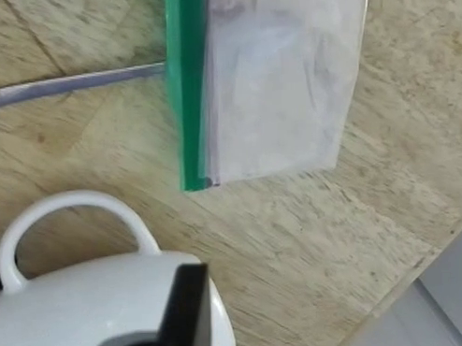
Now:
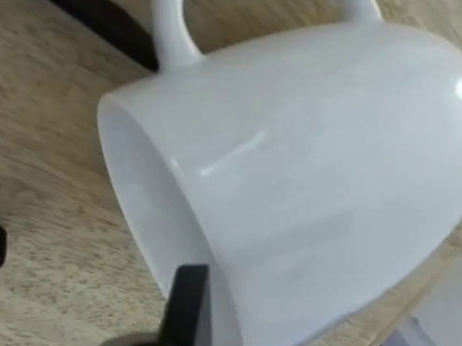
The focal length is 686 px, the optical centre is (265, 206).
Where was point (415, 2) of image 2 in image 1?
[213, 222]
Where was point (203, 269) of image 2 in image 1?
on the gripper
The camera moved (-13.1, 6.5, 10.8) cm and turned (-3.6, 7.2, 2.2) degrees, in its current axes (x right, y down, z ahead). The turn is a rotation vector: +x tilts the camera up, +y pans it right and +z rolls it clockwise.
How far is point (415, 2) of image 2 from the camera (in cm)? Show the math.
Match in image 1: (213, 222)
Lens distortion: small
Corrected for the turn = (213, 222) rotated by (3.6, -7.2, -2.2) degrees = (125, 182)
Shift in x = 125 − 415 = -290 px
Pixels from centre = 125 − 265 = -140 px
Depth = (focal length × move right − pixels from centre × move ahead) ÷ shift = (686 × (-13.1) − (-140) × 10.8) ÷ (-290) = (-8986.6 − (-1512)) ÷ (-290) = -7474.6 ÷ (-290) = 25.8 cm
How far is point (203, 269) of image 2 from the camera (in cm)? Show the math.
Match in image 1: it moves with the camera, so can't triangulate
Depth by eye ≈ 15.0 cm
